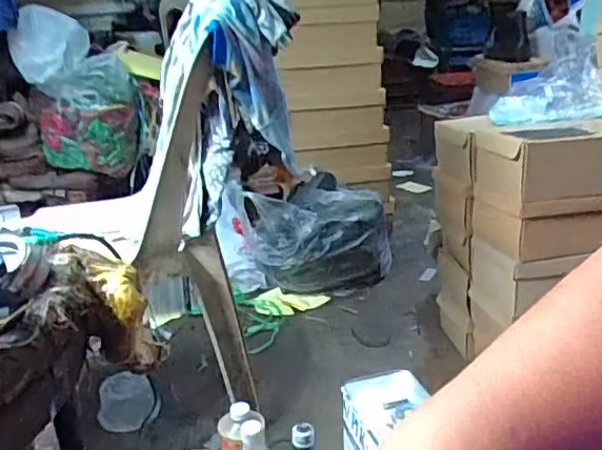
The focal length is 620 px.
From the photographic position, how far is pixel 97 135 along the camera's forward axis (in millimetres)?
1676

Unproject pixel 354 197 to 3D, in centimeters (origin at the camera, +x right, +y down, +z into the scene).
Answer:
(14.3, -7.4, 166.0)

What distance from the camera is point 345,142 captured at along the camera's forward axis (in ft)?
5.983

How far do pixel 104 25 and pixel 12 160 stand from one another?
85.9cm

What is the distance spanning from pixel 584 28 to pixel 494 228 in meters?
1.248

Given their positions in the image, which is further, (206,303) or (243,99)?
(206,303)

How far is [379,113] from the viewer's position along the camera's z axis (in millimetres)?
1865

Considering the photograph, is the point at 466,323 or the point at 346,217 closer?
the point at 466,323

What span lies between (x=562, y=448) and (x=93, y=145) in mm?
1619

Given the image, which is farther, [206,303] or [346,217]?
[346,217]

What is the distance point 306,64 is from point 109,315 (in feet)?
4.573

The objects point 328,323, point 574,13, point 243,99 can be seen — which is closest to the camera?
point 243,99

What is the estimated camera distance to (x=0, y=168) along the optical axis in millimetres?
1635

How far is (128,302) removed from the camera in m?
0.484

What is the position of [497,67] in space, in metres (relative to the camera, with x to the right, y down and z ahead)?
(0.707, -0.566, 2.242)

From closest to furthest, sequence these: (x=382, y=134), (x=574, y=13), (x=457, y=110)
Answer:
(x=382, y=134)
(x=574, y=13)
(x=457, y=110)

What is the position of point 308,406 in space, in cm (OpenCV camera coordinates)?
(1.6, 36.2, 122.3)

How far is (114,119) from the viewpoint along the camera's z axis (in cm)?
168.0

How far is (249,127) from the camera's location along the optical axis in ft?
3.063

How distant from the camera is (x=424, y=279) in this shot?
169.4cm

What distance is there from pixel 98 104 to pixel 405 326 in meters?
0.984

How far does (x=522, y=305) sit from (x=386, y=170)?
93.7 cm

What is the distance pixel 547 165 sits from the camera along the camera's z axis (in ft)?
3.287
